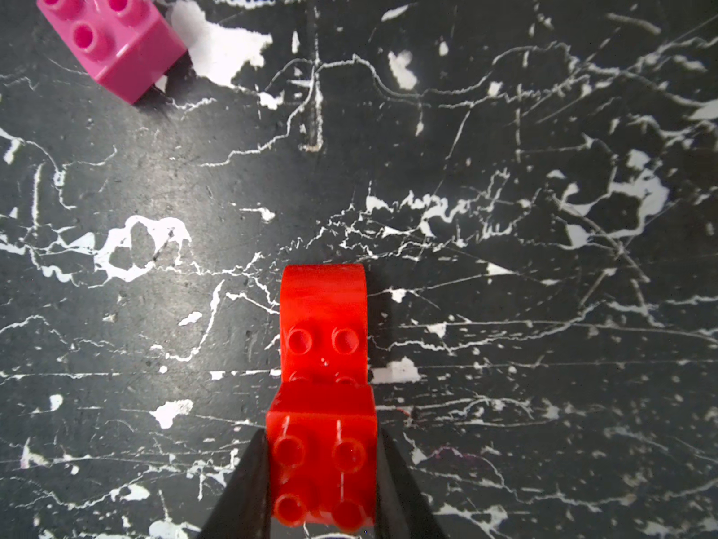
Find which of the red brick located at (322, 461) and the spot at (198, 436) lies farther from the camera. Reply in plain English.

Looks like the spot at (198, 436).

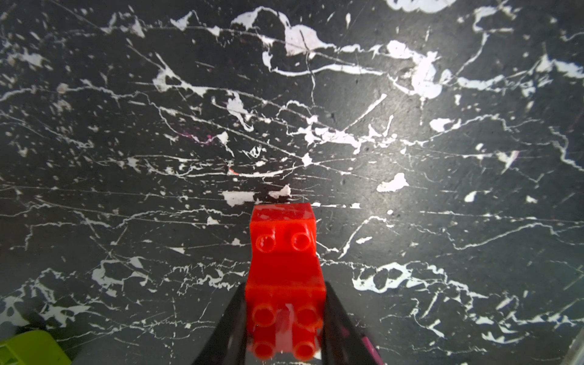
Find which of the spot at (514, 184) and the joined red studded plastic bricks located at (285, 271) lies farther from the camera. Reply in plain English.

Looks like the spot at (514, 184).

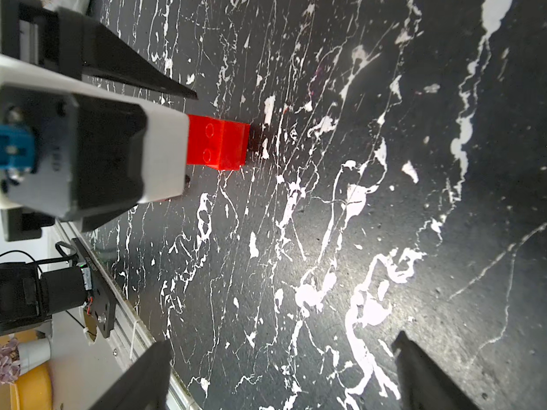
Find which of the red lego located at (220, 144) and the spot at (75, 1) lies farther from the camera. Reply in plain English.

Looks like the spot at (75, 1).

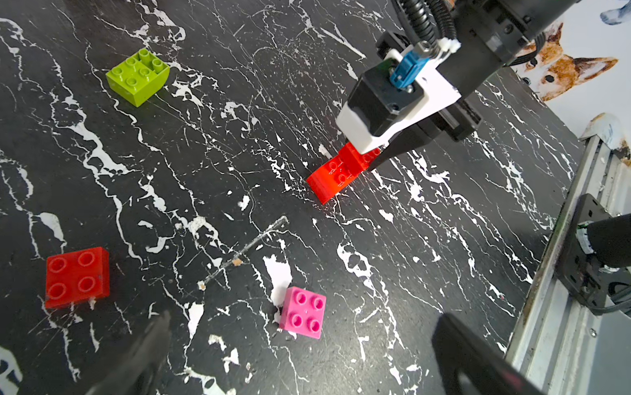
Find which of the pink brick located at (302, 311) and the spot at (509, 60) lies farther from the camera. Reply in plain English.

Looks like the pink brick located at (302, 311).

